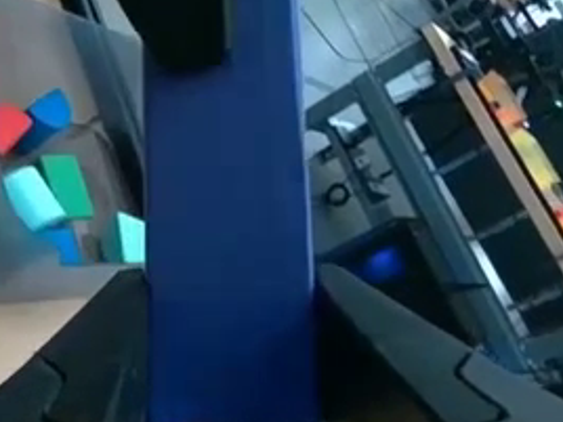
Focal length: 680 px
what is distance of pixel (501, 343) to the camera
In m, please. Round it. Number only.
2.34
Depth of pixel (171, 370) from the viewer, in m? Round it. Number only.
0.10
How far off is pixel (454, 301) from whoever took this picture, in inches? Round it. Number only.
91
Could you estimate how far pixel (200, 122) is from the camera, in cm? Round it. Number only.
10
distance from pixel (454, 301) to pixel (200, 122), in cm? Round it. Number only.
229
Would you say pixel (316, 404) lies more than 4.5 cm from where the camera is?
Yes
